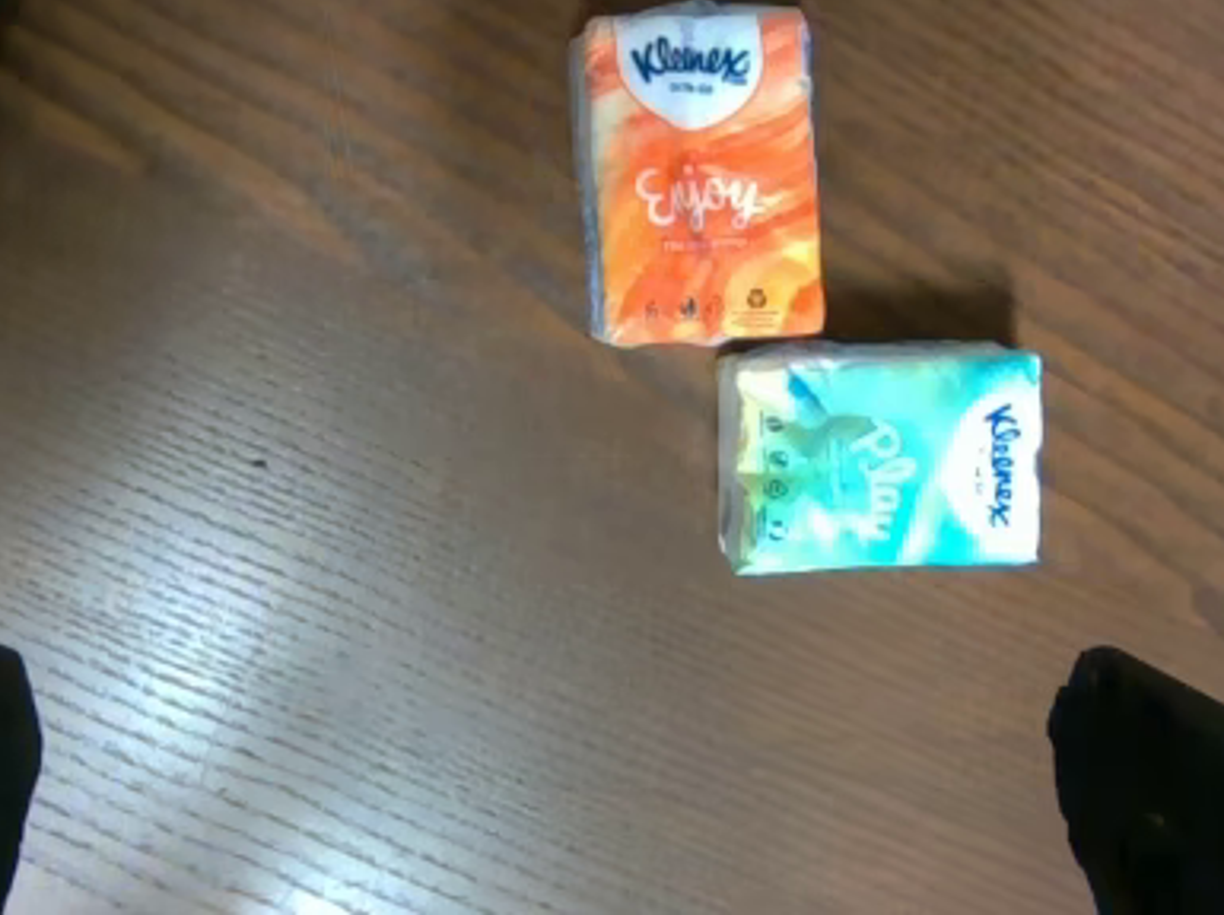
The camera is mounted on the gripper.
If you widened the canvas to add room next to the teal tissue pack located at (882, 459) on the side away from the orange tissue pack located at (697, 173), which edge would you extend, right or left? right
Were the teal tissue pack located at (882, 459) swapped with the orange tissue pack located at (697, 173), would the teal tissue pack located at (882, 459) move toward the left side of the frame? yes
